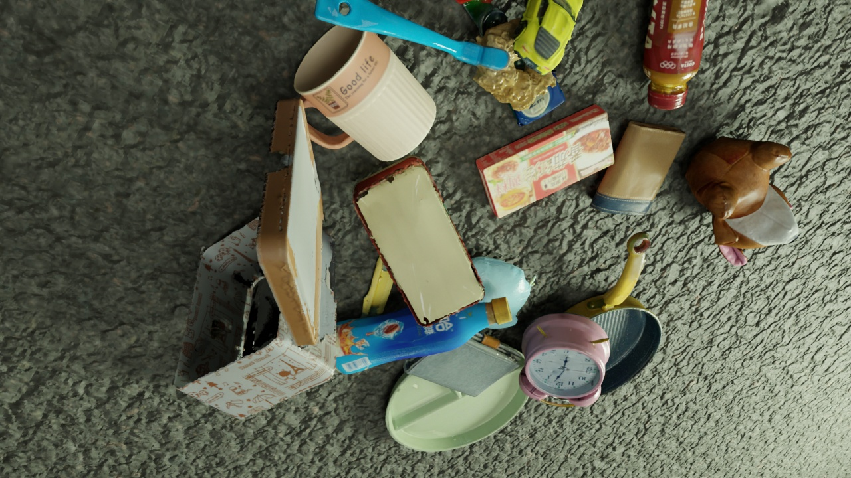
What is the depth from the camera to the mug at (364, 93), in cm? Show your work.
Edges: (312, 45), (427, 133)
Actual size across the view ≈ 13.3 cm
Size in the image = sqrt((427 - 312)^2 + (133 - 45)^2) = 145 px
Focal length ≈ 610 px
Depth = focal length * actual size / size in the image = 610 * 13.3 / 145 = 56.0 cm
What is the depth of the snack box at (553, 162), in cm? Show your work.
Edges: (485, 190), (609, 131)
Actual size across the view ≈ 15.7 cm
Size in the image = sqrt((609 - 485)^2 + (190 - 131)^2) = 137 px
Depth = focal length * actual size / size in the image = 610 * 15.7 / 137 = 69.9 cm
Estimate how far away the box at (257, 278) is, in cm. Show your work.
Edges: (300, 101), (233, 416)
Actual size across the view ≈ 29.2 cm
Size in the image = sqrt((300 - 233)^2 + (416 - 101)^2) = 322 px
Depth = focal length * actual size / size in the image = 610 * 29.2 / 322 = 55.3 cm
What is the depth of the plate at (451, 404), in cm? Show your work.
Edges: (384, 418), (521, 367)
Actual size across the view ≈ 21.5 cm
Size in the image = sqrt((521 - 384)^2 + (418 - 367)^2) = 146 px
Depth = focal length * actual size / size in the image = 610 * 21.5 / 146 = 89.8 cm
